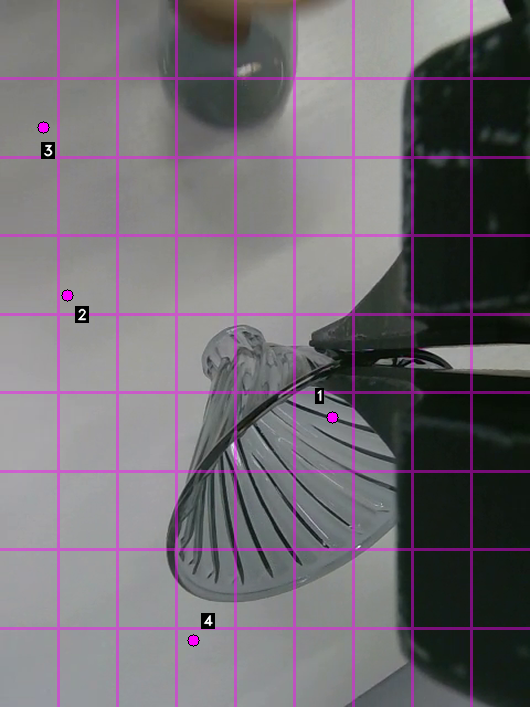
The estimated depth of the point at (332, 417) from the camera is 170 millimetres.
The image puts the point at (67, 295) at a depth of 278 millimetres.
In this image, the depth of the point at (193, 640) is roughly 298 millimetres.
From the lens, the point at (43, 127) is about 272 millimetres away.
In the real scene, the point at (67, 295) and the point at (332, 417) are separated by 199 millimetres, point to point.
